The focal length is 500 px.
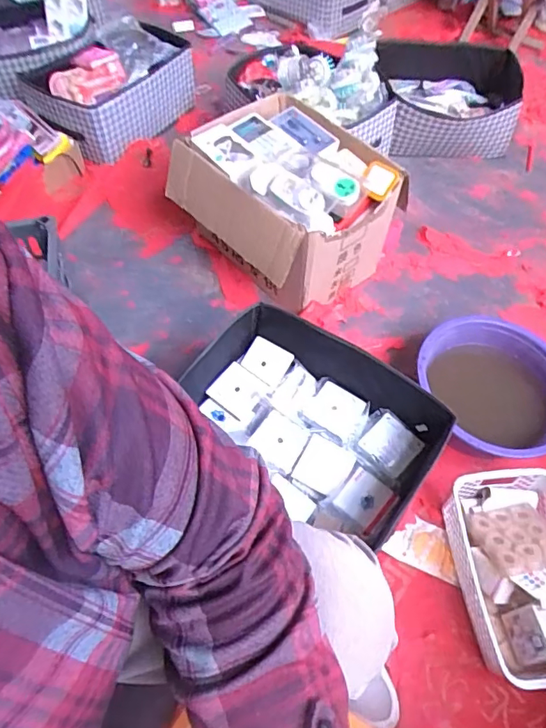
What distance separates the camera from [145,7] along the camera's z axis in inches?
93.20

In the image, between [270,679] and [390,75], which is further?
[390,75]

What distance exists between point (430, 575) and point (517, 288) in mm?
733

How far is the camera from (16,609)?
0.219 meters

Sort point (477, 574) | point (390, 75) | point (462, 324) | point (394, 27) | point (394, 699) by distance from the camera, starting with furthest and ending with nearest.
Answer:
1. point (394, 27)
2. point (390, 75)
3. point (462, 324)
4. point (477, 574)
5. point (394, 699)

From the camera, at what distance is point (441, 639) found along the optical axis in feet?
2.552

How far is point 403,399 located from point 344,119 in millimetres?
847

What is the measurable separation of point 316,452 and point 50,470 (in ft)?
2.343

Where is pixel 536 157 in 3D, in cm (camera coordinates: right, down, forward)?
(78.4, -61.6, 149.5)

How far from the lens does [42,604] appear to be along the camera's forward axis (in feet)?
0.746

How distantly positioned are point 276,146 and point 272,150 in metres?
0.037

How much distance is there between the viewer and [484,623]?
2.426 feet

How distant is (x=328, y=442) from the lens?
894mm

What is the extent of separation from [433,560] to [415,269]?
0.690 metres

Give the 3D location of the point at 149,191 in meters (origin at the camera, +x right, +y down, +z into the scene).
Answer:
(-0.354, -0.493, 1.436)

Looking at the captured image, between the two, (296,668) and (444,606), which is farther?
(444,606)

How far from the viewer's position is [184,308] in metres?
1.187

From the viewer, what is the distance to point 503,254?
127.5cm

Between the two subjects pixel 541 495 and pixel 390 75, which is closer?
pixel 541 495

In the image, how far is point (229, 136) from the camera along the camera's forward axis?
1.060 m

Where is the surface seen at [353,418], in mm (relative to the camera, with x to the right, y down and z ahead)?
(148, 99, 924)

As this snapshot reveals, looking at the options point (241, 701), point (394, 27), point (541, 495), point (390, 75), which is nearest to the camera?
point (241, 701)

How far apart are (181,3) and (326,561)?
2.572m
